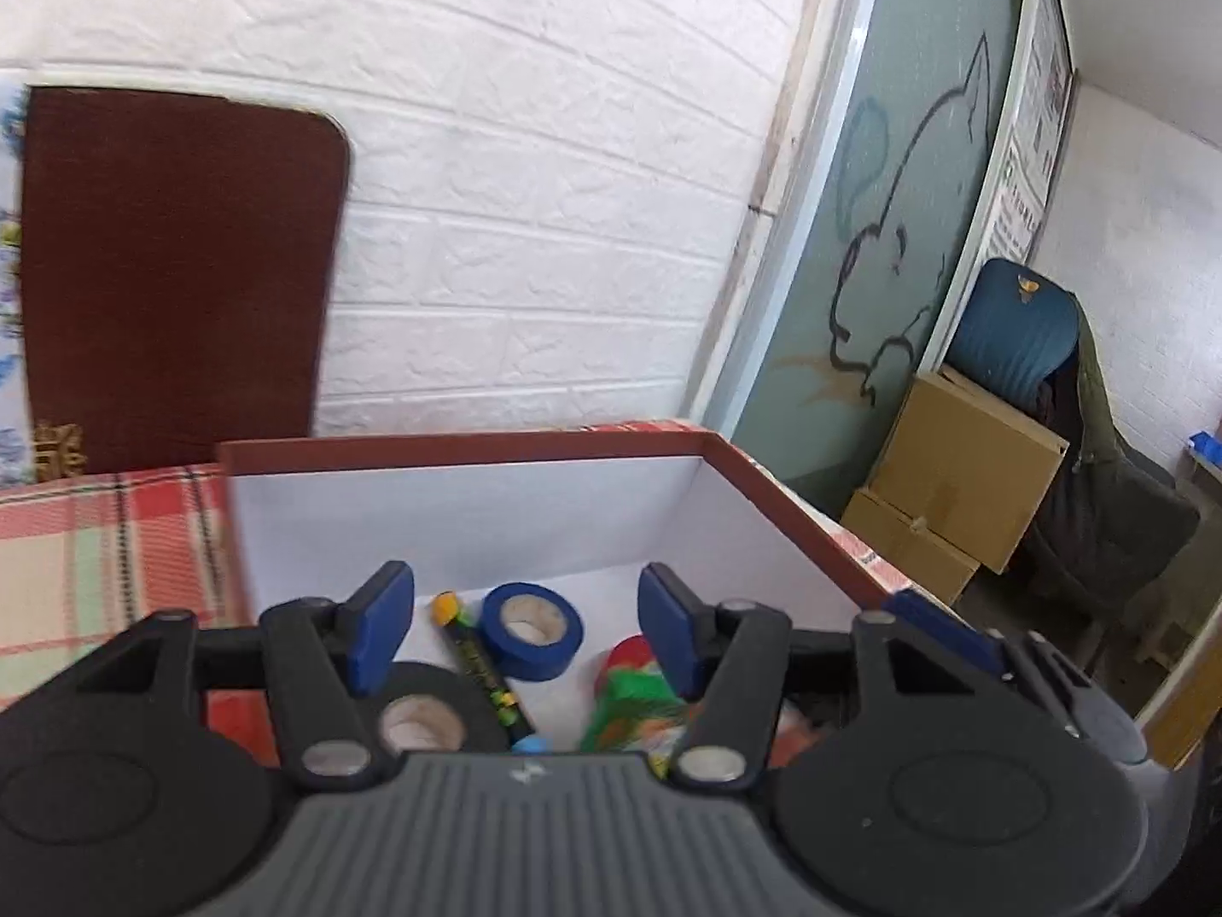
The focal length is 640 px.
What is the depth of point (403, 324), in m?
0.457
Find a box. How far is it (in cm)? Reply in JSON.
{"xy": [968, 465], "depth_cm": 98.1}
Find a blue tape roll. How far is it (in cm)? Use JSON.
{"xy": [518, 658], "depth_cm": 28.3}
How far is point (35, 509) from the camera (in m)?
0.281
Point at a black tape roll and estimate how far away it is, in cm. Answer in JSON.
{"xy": [422, 708], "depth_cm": 24.3}
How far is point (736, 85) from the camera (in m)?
0.533
